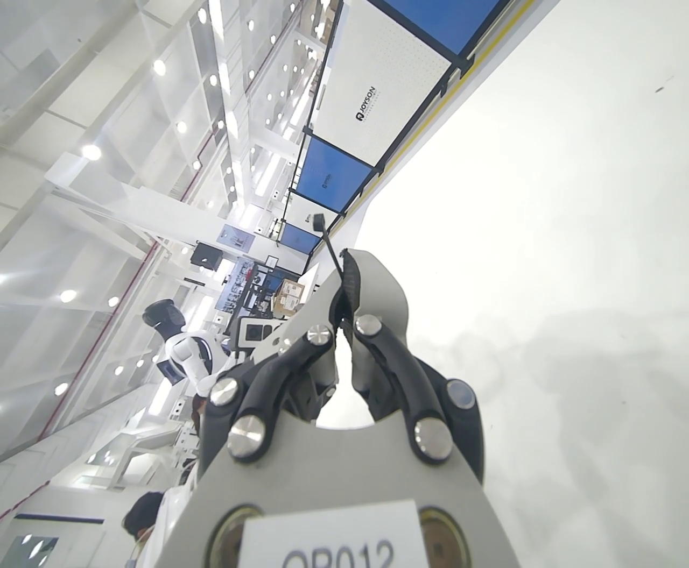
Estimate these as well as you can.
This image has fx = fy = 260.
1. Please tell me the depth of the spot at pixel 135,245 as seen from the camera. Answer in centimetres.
550.9 cm
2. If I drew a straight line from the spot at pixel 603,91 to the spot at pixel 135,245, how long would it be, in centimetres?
740.7 cm
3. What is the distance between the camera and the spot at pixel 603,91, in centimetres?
18.6 cm
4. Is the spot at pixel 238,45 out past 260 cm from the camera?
Yes
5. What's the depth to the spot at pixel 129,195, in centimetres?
426.8 cm
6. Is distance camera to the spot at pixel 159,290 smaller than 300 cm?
No
